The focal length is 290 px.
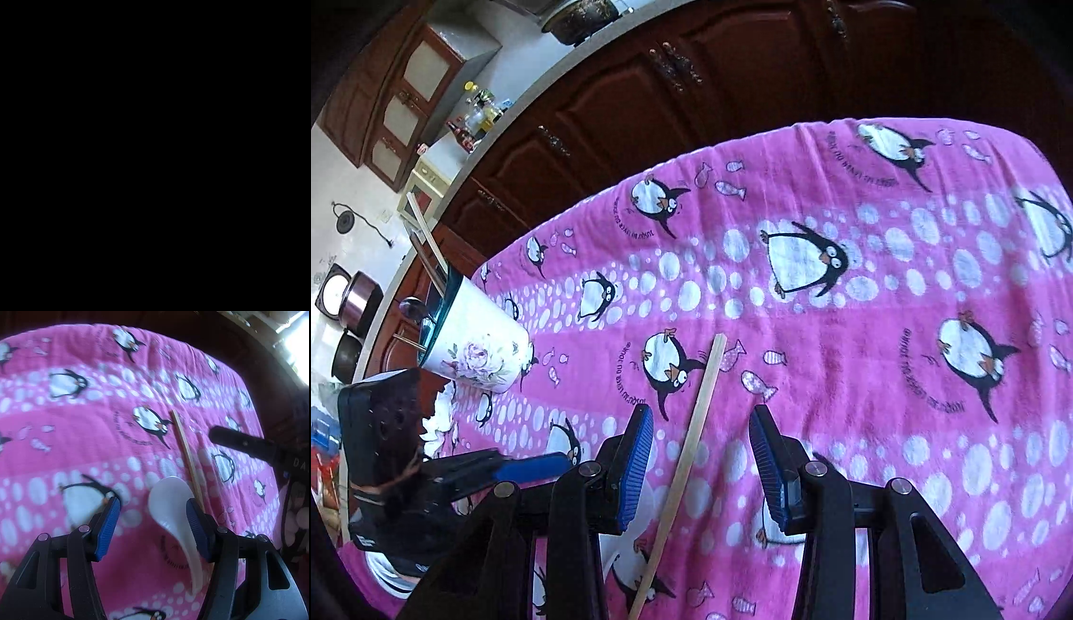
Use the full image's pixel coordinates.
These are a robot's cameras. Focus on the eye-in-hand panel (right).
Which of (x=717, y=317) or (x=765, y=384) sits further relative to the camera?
(x=717, y=317)

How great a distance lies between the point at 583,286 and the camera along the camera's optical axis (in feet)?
0.932

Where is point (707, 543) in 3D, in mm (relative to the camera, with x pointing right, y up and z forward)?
(7, -107, 127)

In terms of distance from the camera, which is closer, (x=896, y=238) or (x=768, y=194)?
(x=896, y=238)

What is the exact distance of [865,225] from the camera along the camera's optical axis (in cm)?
15.0

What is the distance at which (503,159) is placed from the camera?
0.689 meters

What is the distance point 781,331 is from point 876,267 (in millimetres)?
71

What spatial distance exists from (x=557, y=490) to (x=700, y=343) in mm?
136

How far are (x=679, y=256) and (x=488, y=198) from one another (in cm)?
109.3

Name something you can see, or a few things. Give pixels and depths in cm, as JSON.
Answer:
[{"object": "white flowered holder", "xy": [473, 344], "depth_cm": 24.0}, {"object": "single wooden chopstick", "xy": [697, 430], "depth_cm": 16.1}]

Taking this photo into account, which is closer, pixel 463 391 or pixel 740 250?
pixel 740 250

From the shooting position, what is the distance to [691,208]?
0.696 ft

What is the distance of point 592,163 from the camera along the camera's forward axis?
75.6cm

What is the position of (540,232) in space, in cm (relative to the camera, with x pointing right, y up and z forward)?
(-19.0, 13.2, 31.0)

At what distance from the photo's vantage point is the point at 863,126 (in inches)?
5.41

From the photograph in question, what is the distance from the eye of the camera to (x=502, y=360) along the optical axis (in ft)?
0.897

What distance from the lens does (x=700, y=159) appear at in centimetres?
20.1

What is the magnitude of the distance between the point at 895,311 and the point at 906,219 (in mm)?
60
